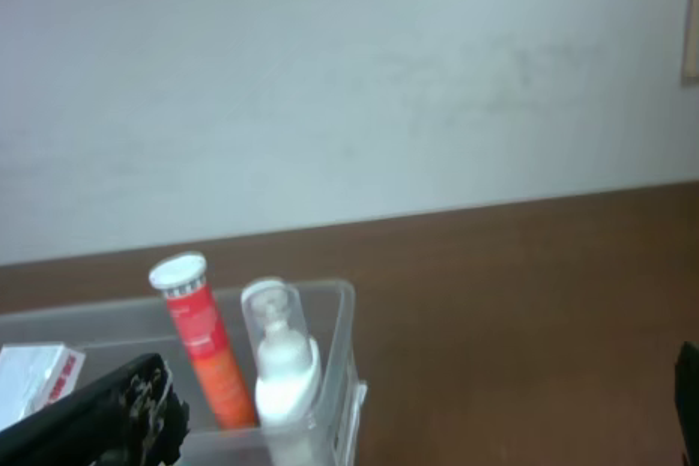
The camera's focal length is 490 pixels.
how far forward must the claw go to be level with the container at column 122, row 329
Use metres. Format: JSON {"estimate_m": 0.222}
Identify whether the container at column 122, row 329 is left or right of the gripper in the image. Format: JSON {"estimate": "left"}
